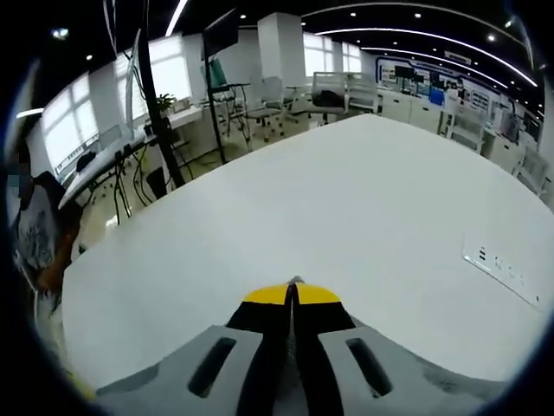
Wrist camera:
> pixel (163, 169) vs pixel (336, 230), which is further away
pixel (163, 169)
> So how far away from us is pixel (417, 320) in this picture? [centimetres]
11.2
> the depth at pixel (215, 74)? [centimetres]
110.8
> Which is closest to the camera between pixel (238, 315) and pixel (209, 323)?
pixel (238, 315)
